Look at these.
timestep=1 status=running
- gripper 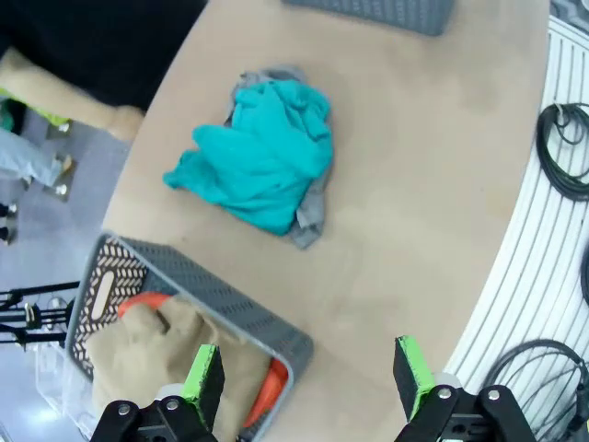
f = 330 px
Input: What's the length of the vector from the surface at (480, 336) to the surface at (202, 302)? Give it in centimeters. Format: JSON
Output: {"answer_cm": 44.8}
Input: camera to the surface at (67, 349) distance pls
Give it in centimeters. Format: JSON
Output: {"answer_cm": 39.5}
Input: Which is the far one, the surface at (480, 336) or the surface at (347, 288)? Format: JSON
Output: {"answer": "surface at (480, 336)"}
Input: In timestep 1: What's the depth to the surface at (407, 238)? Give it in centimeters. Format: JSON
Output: {"answer_cm": 40.1}
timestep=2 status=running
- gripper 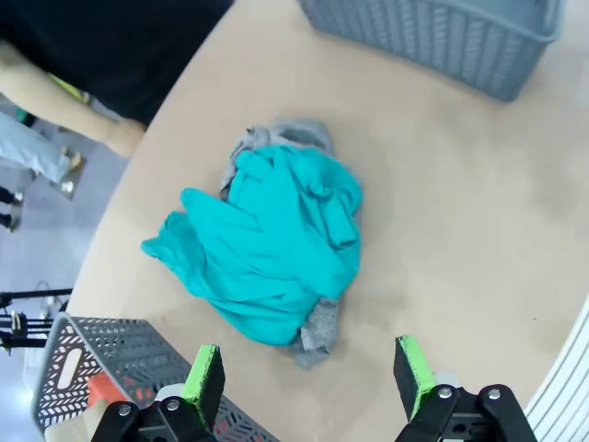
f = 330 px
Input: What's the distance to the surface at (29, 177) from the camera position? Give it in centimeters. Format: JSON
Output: {"answer_cm": 195.3}
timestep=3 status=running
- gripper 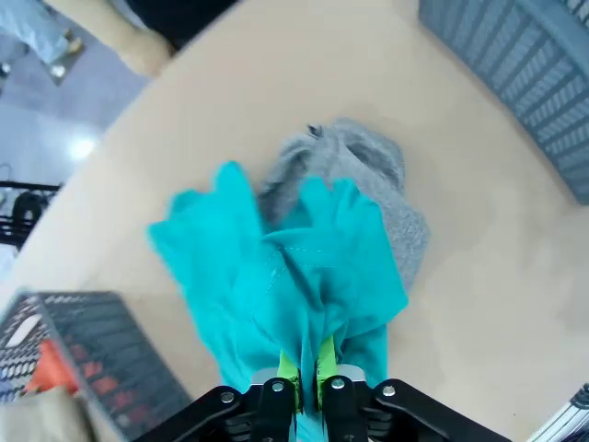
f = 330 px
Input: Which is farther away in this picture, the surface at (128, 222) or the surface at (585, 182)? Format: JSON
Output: {"answer": "surface at (128, 222)"}
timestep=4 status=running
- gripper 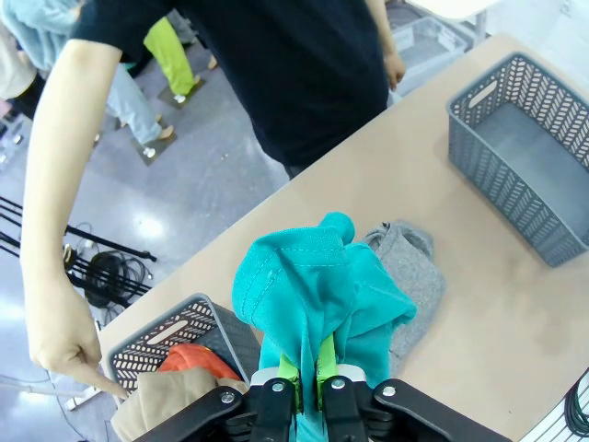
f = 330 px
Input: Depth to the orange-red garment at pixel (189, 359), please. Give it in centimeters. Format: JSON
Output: {"answer_cm": 46.6}
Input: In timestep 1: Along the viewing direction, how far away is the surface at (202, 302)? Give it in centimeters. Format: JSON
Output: {"answer_cm": 33.5}
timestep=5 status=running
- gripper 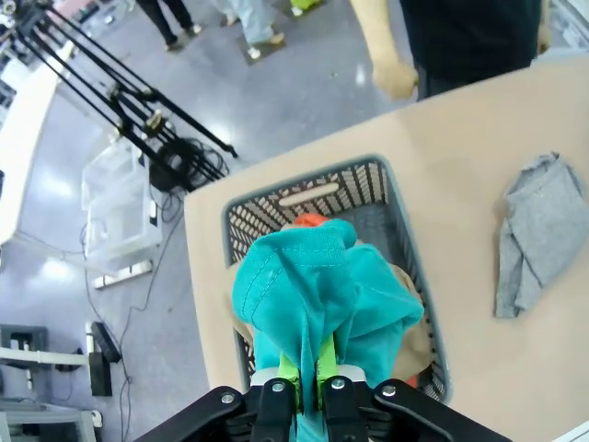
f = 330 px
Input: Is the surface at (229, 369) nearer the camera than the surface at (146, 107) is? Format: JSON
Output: {"answer": true}
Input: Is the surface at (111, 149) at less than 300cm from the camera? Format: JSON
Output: {"answer": true}
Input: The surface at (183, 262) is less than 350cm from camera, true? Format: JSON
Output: {"answer": true}
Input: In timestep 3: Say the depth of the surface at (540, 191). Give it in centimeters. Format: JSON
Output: {"answer_cm": 26.8}
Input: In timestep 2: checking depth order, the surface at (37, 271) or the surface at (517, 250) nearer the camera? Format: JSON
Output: {"answer": "surface at (517, 250)"}
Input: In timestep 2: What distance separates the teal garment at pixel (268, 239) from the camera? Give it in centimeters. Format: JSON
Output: {"answer_cm": 29.0}
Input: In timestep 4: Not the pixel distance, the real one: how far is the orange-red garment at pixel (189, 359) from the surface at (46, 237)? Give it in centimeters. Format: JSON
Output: {"answer_cm": 29.4}
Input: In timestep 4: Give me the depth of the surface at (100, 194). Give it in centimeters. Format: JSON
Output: {"answer_cm": 208.1}
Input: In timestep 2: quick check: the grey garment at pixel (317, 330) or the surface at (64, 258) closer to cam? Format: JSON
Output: {"answer": "grey garment at pixel (317, 330)"}
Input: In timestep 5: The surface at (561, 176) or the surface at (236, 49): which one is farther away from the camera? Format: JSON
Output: {"answer": "surface at (236, 49)"}
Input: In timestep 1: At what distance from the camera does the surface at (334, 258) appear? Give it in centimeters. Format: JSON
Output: {"answer_cm": 42.5}
